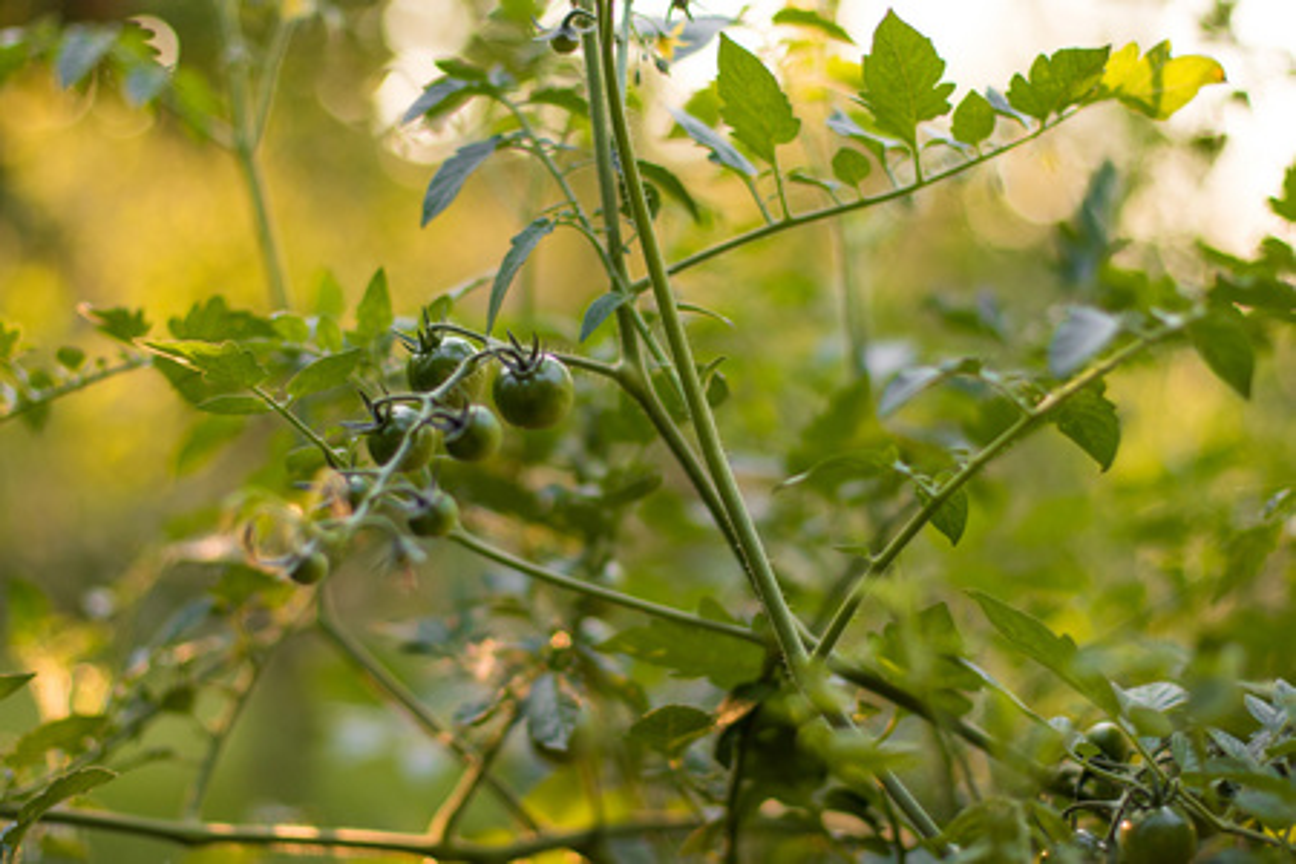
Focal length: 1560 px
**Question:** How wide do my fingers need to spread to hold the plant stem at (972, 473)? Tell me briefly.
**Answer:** The plant stem at (972, 473) measures 0.004 meters across.

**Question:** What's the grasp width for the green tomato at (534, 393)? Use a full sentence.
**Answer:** The breadth of the green tomato at (534, 393) is about 0.024 meters.

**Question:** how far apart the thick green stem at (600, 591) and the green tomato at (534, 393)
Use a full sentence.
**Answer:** The Euclidean distance from the thick green stem at (600, 591) to the green tomato at (534, 393) measures 0.088 meters.

